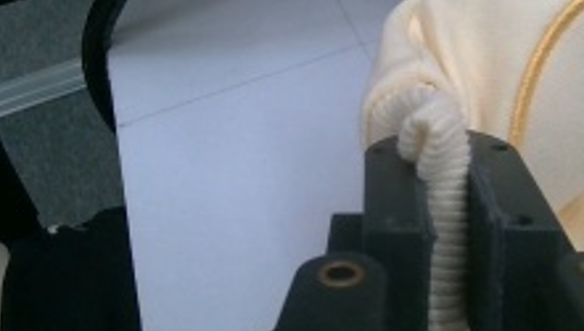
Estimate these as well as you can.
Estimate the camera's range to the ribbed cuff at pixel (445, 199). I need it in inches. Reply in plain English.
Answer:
About 3.6 in.
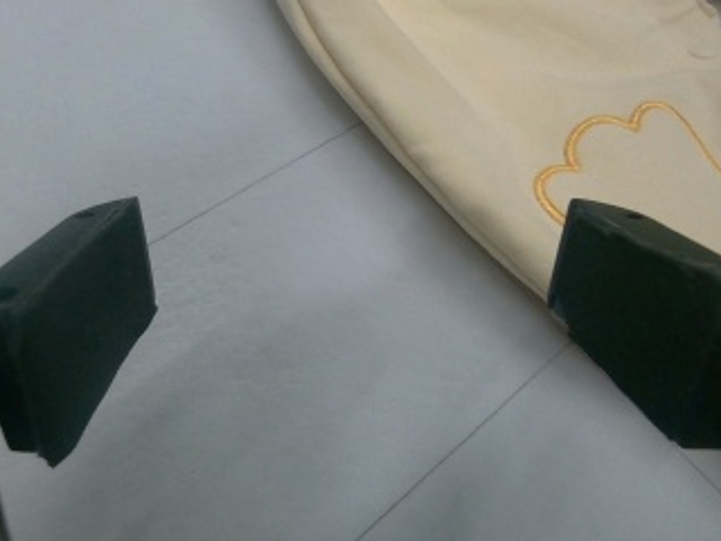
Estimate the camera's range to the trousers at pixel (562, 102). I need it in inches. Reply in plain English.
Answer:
About 6.4 in.
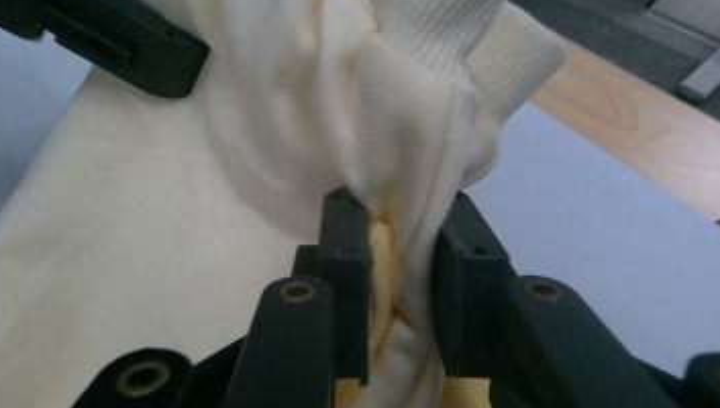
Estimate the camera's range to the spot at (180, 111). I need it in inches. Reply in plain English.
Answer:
About 5.6 in.
